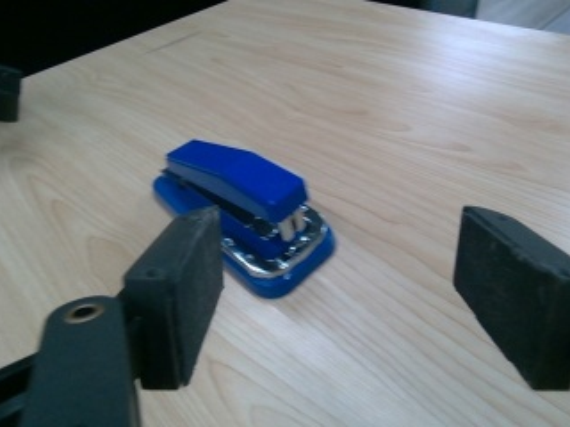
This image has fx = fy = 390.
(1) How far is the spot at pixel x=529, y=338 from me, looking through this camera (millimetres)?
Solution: approximately 72 millimetres
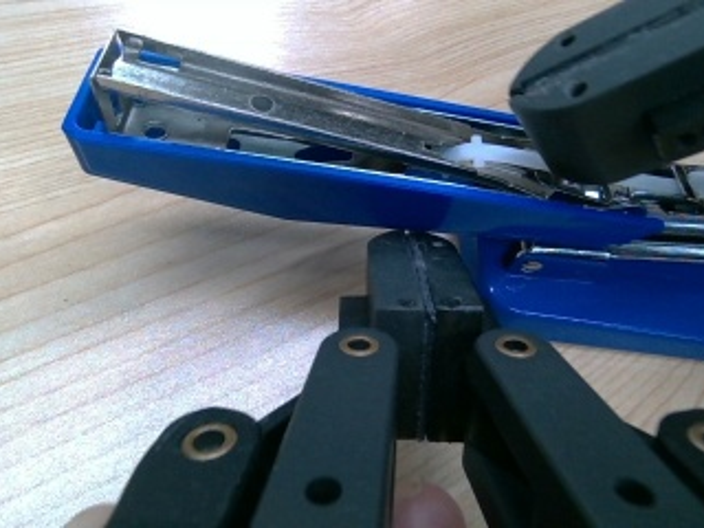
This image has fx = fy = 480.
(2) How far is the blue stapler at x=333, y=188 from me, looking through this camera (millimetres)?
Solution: approximately 79 millimetres
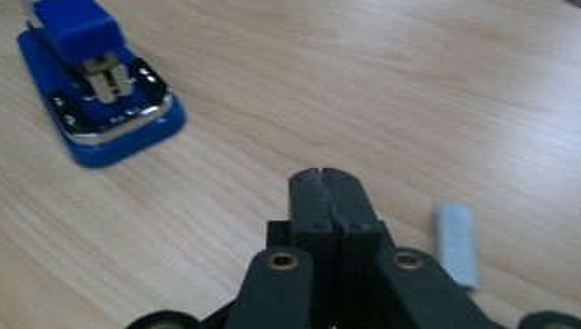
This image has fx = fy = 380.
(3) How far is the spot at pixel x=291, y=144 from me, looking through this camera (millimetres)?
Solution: approximately 186 millimetres
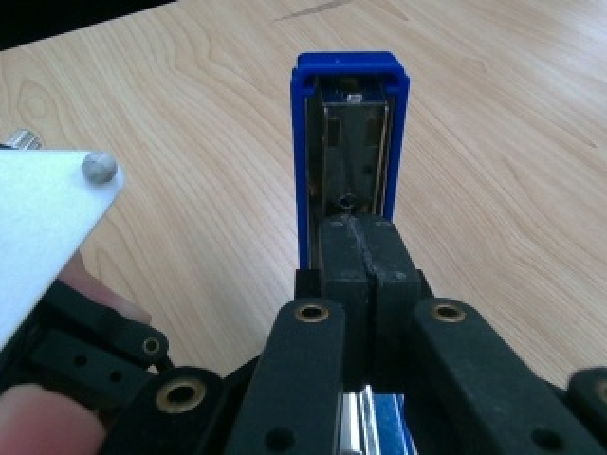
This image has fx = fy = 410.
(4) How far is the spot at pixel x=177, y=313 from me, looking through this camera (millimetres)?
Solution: approximately 196 millimetres
